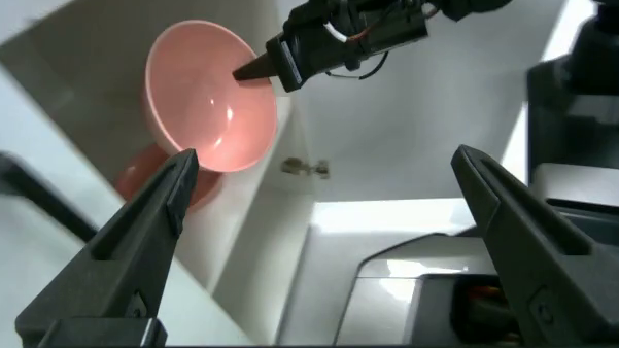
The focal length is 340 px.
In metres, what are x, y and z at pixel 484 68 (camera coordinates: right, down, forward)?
(0.268, -0.162, 0.516)

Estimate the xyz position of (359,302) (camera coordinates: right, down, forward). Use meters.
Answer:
(0.076, 0.195, 0.504)

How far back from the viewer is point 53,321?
63mm

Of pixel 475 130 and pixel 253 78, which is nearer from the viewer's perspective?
pixel 253 78

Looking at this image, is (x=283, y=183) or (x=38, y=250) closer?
(x=38, y=250)

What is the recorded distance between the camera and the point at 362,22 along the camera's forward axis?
1.052ft

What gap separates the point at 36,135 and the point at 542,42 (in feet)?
1.96

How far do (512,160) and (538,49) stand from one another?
230 millimetres

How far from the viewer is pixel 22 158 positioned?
0.17 meters

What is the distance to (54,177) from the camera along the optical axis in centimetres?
18.3

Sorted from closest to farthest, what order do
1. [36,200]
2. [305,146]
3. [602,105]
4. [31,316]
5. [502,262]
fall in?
[31,316] → [502,262] → [36,200] → [602,105] → [305,146]

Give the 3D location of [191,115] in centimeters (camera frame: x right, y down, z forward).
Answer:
(-13.4, -6.5, 37.4)

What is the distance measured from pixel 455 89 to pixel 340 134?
0.21 metres

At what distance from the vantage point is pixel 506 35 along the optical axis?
1.568 ft

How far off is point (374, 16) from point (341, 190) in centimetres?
46.6

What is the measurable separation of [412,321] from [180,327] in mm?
334

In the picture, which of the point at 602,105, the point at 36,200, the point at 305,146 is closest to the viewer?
the point at 36,200

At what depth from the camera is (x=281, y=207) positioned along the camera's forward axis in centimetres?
77.2

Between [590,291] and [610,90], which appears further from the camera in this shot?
[610,90]

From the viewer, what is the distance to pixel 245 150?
0.38m

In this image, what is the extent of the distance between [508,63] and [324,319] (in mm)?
582

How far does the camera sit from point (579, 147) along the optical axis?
1.173 feet

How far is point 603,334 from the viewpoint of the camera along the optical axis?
0.212ft
